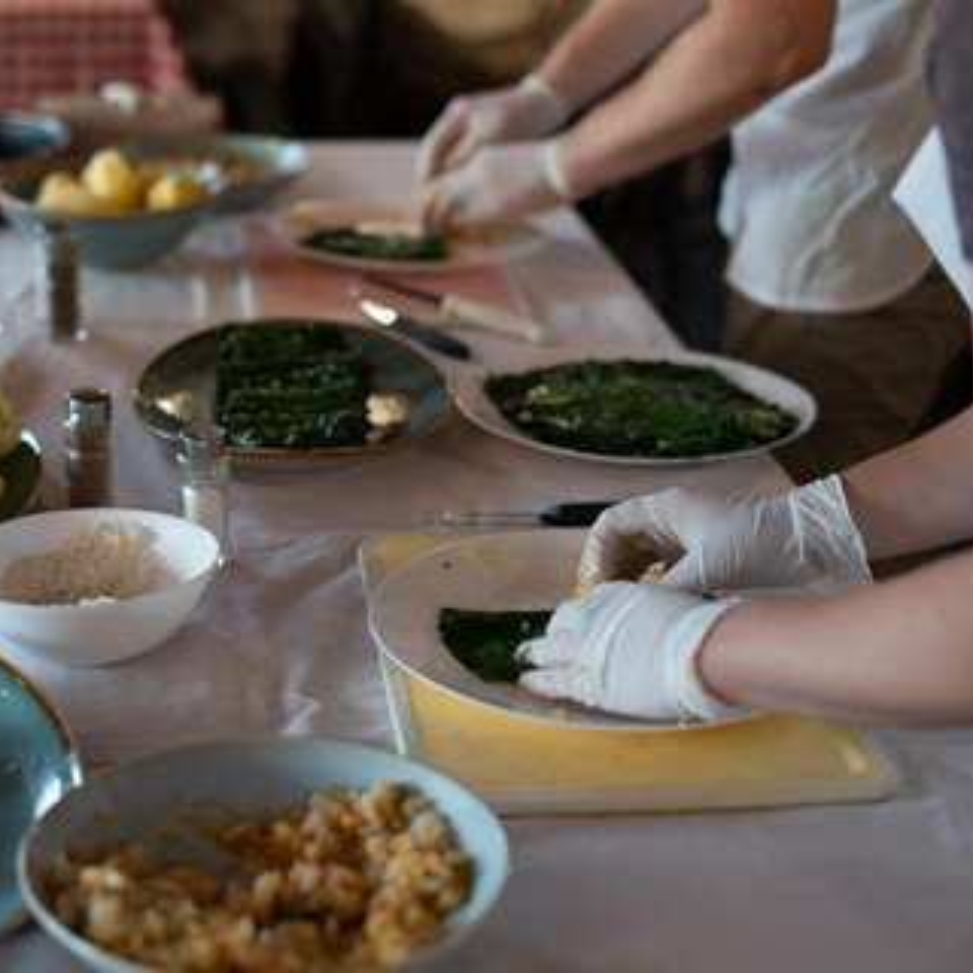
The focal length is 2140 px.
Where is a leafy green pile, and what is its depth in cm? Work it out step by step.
Location: (637, 408)
Endpoints: (488, 396), (795, 424)
Size in pixels = √((795 − 488)² + (424 − 396)²) = 308 px
Physical size ≈ 23.4 cm
Depth = focal length × physical size / size in pixels = 2140 × 23.4 / 308 = 162.6 cm
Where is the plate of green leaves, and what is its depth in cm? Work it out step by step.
Location: (488, 621)
Endpoints: (387, 576), (709, 725)
Size in pixels = √((709 − 387)² + (725 − 576)²) = 355 px
Physical size ≈ 22.3 cm
Depth = focal length × physical size / size in pixels = 2140 × 22.3 / 355 = 134.4 cm
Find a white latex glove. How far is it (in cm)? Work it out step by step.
Location: (728, 539)
Endpoints: (585, 545), (862, 536)
Size in pixels = √((862 − 585)² + (545 − 536)²) = 277 px
Physical size ≈ 17.5 cm
Depth = focal length × physical size / size in pixels = 2140 × 17.5 / 277 = 135.2 cm
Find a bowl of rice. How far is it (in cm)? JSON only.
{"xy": [83, 582], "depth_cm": 131.8}
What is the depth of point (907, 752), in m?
1.23
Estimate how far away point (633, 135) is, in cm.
192.7
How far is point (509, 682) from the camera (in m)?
1.28
